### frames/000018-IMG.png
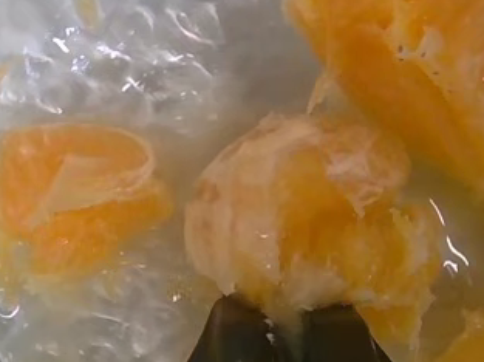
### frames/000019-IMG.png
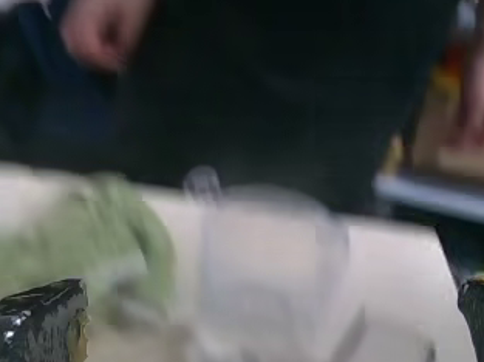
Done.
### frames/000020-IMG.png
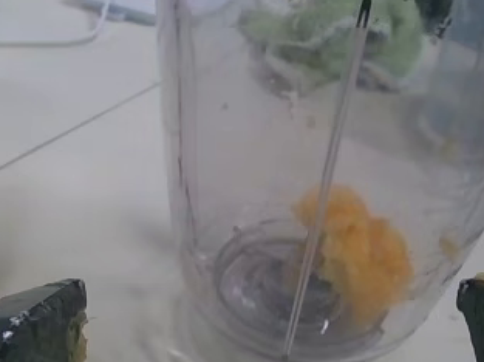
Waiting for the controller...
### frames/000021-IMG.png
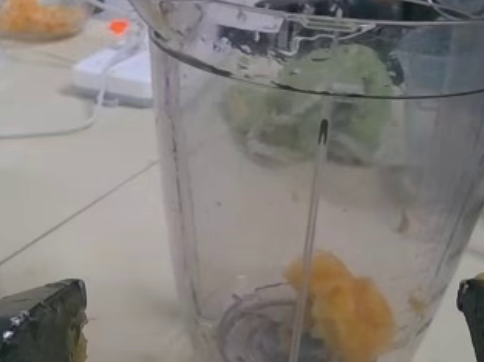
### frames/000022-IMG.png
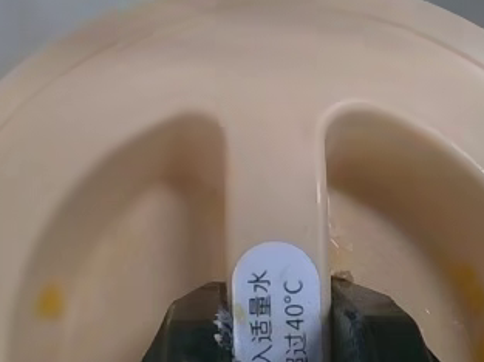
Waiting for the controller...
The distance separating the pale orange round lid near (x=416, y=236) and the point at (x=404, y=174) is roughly 13 millimeters.
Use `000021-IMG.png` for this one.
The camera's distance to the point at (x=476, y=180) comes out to 194 millimeters.
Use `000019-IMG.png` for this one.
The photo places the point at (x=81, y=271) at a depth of 413 millimeters.
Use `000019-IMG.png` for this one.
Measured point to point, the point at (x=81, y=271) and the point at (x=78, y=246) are 25 millimeters apart.
